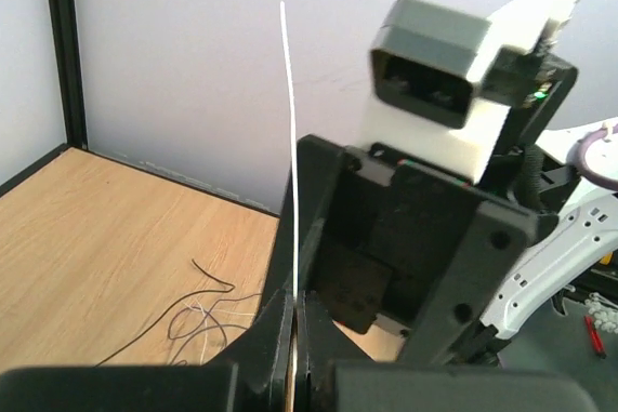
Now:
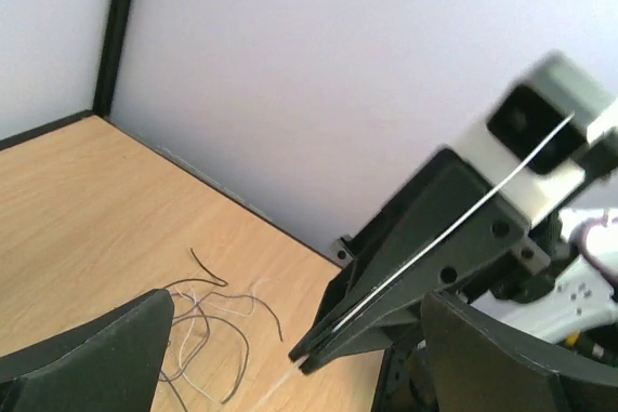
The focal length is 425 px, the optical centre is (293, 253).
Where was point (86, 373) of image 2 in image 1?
on the gripper
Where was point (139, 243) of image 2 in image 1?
[139, 267]
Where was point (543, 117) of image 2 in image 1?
moved
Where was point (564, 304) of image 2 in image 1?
[580, 233]
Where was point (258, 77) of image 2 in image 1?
[218, 69]
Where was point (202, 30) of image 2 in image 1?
[152, 35]
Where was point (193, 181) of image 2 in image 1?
[181, 189]
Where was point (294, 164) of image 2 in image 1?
[278, 148]
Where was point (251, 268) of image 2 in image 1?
[257, 264]
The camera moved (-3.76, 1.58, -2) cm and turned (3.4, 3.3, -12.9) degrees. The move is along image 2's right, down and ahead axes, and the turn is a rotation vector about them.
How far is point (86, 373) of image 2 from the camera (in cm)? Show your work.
Same point in image 1: it moves with the camera, so can't triangulate
Depth by eye ≈ 9.0 cm
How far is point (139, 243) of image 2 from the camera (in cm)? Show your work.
Same point in image 1: (139, 267)
Lens distortion: small
Without the rotation = (139, 267) rotated by (-3.4, -3.3, 12.9) degrees = (109, 254)
Parallax in x = 109 - 139 = -30 px
Pixels from centre = 109 - 293 = -184 px
Depth = (focal length * move right - pixels from centre * move ahead) / parallax = (425 * (-3.76) - (-184) * (-2)) / (-30) = (-1598 - 368) / (-30) = -1966 / (-30) = 65.5 cm
